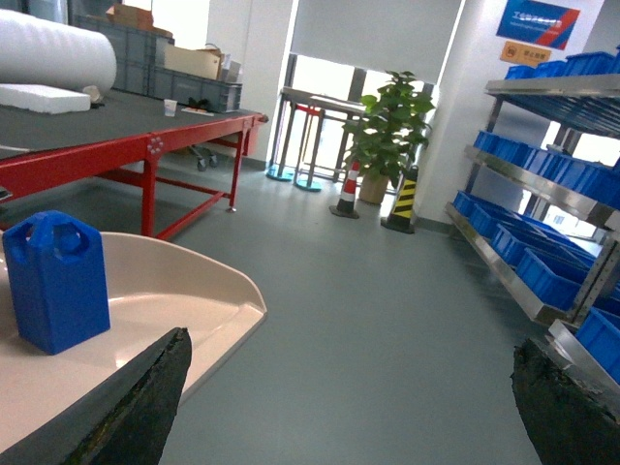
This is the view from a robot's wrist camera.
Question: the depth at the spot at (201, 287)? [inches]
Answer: 13.9 in.

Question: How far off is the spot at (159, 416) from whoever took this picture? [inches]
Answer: Roughly 3.3 in.

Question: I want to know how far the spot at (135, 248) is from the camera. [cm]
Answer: Looks like 34.6 cm.

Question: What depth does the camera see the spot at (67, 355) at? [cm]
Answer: The depth is 26.8 cm.

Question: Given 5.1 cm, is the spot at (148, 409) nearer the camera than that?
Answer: No.

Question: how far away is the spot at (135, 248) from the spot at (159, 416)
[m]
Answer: The distance is about 0.294 m.

